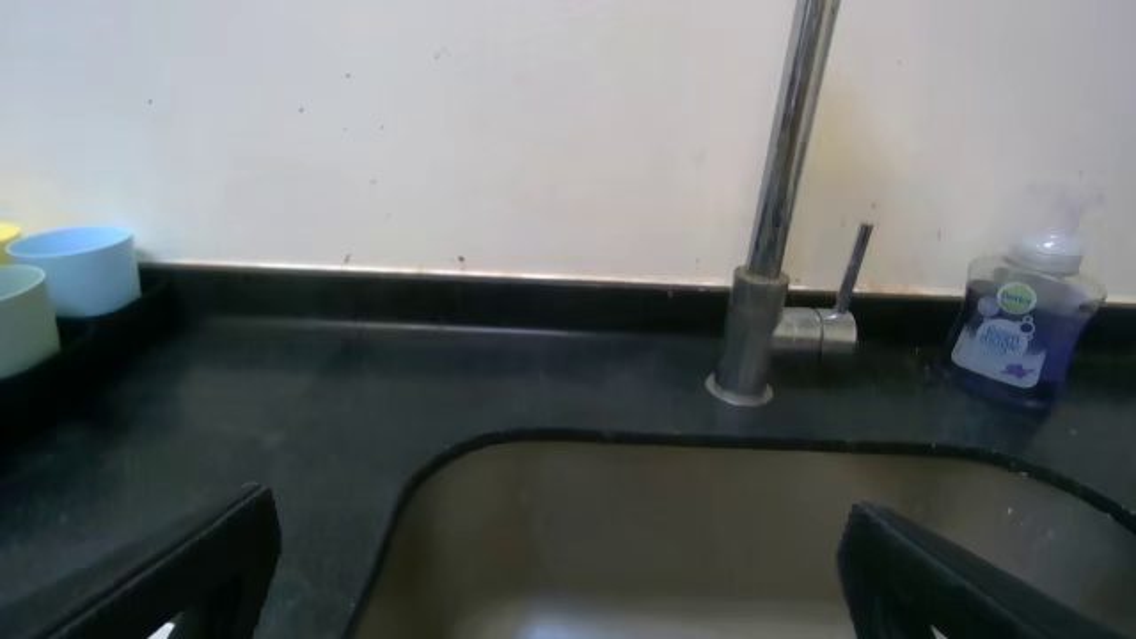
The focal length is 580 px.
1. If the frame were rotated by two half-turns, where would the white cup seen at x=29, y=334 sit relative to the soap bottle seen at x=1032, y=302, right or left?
left
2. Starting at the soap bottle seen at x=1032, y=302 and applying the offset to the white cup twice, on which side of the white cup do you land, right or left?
left
